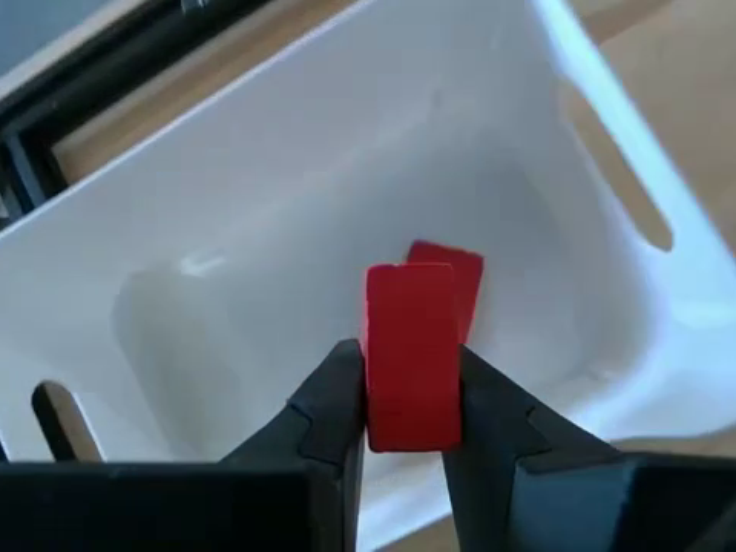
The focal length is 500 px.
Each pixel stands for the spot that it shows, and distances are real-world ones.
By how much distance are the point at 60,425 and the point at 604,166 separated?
257 millimetres

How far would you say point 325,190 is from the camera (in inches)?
8.42

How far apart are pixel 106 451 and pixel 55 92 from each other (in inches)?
6.36

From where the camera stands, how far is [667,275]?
14.5 cm

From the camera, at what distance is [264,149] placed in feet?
0.591

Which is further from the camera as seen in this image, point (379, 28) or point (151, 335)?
point (151, 335)

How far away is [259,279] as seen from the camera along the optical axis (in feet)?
0.708

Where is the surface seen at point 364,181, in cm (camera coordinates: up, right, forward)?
(4.0, -0.2, 21.2)

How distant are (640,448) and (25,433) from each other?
219mm

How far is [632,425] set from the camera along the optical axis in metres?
0.142

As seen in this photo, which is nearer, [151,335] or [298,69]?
[298,69]

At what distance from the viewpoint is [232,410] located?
21.2 cm

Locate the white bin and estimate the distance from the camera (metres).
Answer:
(230,200), 0.204 metres

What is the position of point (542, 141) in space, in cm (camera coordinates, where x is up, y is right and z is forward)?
(5.5, 7.1, 20.5)

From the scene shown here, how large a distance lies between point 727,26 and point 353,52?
0.156 metres

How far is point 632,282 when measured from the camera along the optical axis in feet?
0.639

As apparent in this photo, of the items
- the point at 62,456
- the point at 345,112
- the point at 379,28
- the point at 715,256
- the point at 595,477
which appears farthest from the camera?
the point at 62,456

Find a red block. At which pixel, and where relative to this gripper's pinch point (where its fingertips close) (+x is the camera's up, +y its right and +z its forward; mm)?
(410,331), offset (11, 0, -27)

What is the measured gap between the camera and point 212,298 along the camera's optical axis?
8.57 inches
